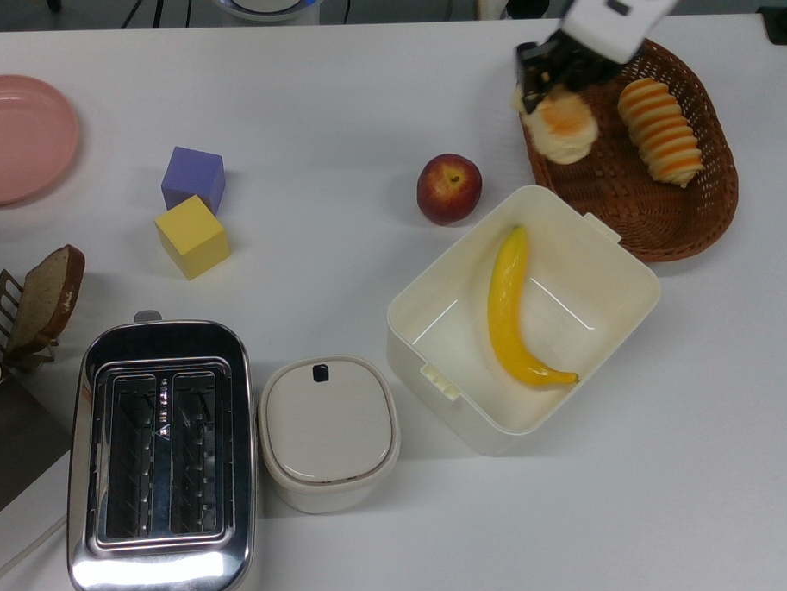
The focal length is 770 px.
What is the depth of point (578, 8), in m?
0.632
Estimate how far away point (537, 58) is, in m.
0.753
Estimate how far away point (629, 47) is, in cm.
63.3
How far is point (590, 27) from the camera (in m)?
0.635
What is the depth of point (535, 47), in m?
0.746
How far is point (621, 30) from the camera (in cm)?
62.9
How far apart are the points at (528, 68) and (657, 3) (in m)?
0.142
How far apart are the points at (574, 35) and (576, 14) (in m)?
0.084
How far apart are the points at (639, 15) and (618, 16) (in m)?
0.017
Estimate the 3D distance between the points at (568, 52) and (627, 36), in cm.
11.8
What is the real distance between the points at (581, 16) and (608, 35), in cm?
2.7
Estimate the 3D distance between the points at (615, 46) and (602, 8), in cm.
3.2
